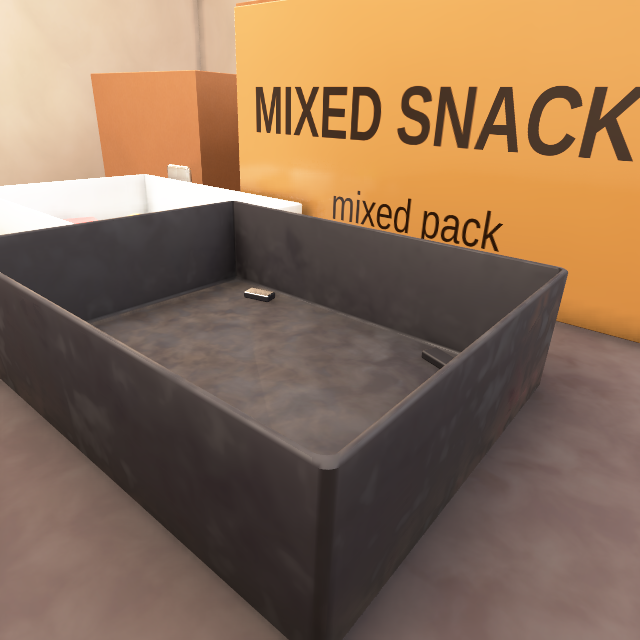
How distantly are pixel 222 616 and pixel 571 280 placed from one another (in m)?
0.628

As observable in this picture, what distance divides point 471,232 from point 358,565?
613mm

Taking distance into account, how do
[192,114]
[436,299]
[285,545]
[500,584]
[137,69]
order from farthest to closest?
[137,69]
[192,114]
[436,299]
[500,584]
[285,545]

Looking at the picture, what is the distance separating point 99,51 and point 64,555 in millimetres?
2281

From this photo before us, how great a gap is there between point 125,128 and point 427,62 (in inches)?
41.10

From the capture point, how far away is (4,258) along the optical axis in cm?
54.1

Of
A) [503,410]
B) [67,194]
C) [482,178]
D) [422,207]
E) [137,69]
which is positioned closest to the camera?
[503,410]

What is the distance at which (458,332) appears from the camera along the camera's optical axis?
0.584 meters

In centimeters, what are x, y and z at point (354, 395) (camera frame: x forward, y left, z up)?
(50.0, -3.6, -8.0)

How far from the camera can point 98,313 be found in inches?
25.54

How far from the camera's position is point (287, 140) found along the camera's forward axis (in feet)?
3.095

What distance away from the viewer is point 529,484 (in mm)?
397

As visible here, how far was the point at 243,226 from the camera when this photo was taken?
2.551ft

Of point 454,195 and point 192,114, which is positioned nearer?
point 454,195

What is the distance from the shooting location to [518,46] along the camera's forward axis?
2.105 feet

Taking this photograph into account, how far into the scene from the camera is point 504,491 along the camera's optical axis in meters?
0.389

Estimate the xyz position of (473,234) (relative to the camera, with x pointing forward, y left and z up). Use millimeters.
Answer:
(758, -245, 137)

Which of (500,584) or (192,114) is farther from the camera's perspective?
(192,114)

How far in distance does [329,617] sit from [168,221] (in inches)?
22.91

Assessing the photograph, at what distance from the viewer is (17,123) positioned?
6.131 ft

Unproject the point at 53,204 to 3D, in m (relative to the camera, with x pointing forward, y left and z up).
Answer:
(1.099, 0.618, 0.268)

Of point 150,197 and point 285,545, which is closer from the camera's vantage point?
point 285,545

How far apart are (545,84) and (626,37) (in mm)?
96
